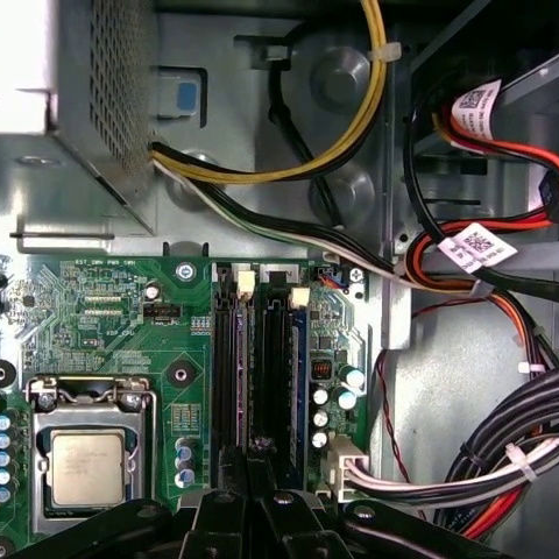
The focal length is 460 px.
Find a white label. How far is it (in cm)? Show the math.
Pixel: (472, 107)
Edges: (454, 103), (492, 109)
Size in pixels = sqrt((492 - 454)^2 + (109 - 103)^2) = 38 px
True size ≈ 1.2 cm
Distance = focal length * true size / size in pixels = 460 * 1.2 / 38 = 14.5 cm
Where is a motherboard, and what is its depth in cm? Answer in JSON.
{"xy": [35, 393], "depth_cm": 18.9}
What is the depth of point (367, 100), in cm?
14.0
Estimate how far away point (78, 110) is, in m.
0.063
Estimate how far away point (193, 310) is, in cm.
19.5
